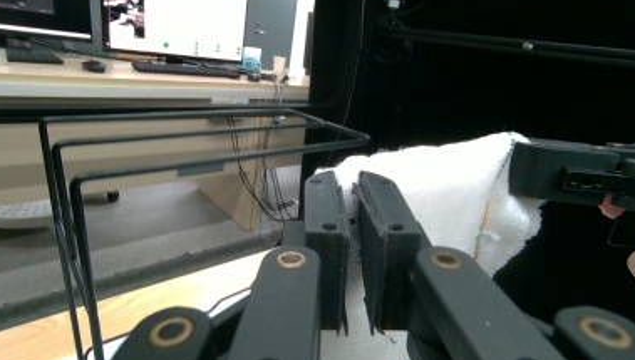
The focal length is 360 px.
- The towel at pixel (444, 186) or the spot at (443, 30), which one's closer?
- The towel at pixel (444, 186).
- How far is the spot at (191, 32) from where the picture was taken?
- It's 5.3 ft away.
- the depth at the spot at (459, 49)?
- About 4.1 ft from the camera.
